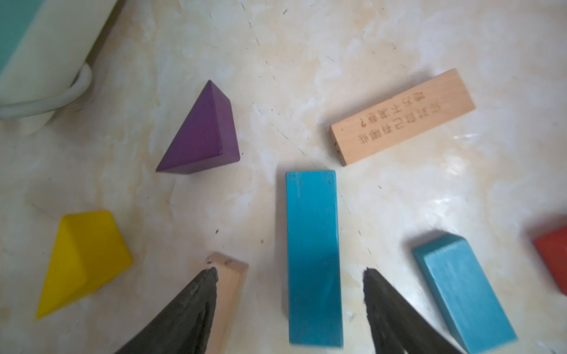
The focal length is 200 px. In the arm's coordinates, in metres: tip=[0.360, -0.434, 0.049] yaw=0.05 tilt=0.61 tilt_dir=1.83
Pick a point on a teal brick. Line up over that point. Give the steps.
Teal brick: at (312, 258)
Where the gripper would land: (288, 272)
Error right in the image ≈ 0.013 m
Error up in the image ≈ 0.007 m
Image right, in the arm's axes = (cos(yaw), sin(yaw)) = (cos(0.05), sin(0.05)) = (0.999, 0.050)
Image up, in the arm's axes = (-sin(yaw), cos(yaw)) = (-0.050, 0.999)
Move = error right × image right + error up × image up = 0.013 × (0.999, 0.050) + 0.007 × (-0.050, 0.999) = (0.013, 0.008) m
Goal = tip + move = (0.360, -0.434) + (0.013, 0.008) = (0.373, -0.426) m
Length of the move = √(0.013² + 0.008²) = 0.015 m
Lined up already (within 0.02 m)? 0.015 < 0.02, so yes
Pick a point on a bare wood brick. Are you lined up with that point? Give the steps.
Bare wood brick: at (231, 300)
Where the gripper would land: (288, 272)
Error right in the image ≈ -0.033 m
Error up in the image ≈ -0.015 m
Image right, in the arm's axes = (cos(yaw), sin(yaw)) = (cos(0.05), sin(0.05)) = (0.999, 0.050)
Image up, in the arm's axes = (-sin(yaw), cos(yaw)) = (-0.050, 0.999)
Move = error right × image right + error up × image up = -0.033 × (0.999, 0.050) + (-0.015) × (-0.050, 0.999) = (-0.032, -0.017) m
Goal = tip + move = (0.360, -0.434) + (-0.032, -0.017) = (0.328, -0.451) m
Length of the move = √((-0.032)² + (-0.017)²) = 0.036 m
Lined up (within 0.02 m)? 0.036 ≥ 0.02, so no
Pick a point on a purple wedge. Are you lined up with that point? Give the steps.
Purple wedge: at (202, 134)
Where the gripper would land: (288, 272)
Error right in the image ≈ -0.044 m
Error up in the image ≈ 0.068 m
Image right, in the arm's axes = (cos(yaw), sin(yaw)) = (cos(0.05), sin(0.05)) = (0.999, 0.050)
Image up, in the arm's axes = (-sin(yaw), cos(yaw)) = (-0.050, 0.999)
Move = error right × image right + error up × image up = -0.044 × (0.999, 0.050) + 0.068 × (-0.050, 0.999) = (-0.047, 0.066) m
Goal = tip + move = (0.360, -0.434) + (-0.047, 0.066) = (0.313, -0.368) m
Length of the move = √((-0.047)² + 0.066²) = 0.081 m
Lined up (within 0.02 m)? 0.081 ≥ 0.02, so no
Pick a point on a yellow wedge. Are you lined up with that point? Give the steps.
Yellow wedge: at (82, 261)
Where the gripper would land: (288, 272)
Error right in the image ≈ -0.114 m
Error up in the image ≈ 0.005 m
Image right, in the arm's axes = (cos(yaw), sin(yaw)) = (cos(0.05), sin(0.05)) = (0.999, 0.050)
Image up, in the arm's axes = (-sin(yaw), cos(yaw)) = (-0.050, 0.999)
Move = error right × image right + error up × image up = -0.114 × (0.999, 0.050) + 0.005 × (-0.050, 0.999) = (-0.114, -0.001) m
Goal = tip + move = (0.360, -0.434) + (-0.114, -0.001) = (0.246, -0.435) m
Length of the move = √((-0.114)² + (-0.001)²) = 0.114 m
Lined up (within 0.02 m)? 0.114 ≥ 0.02, so no
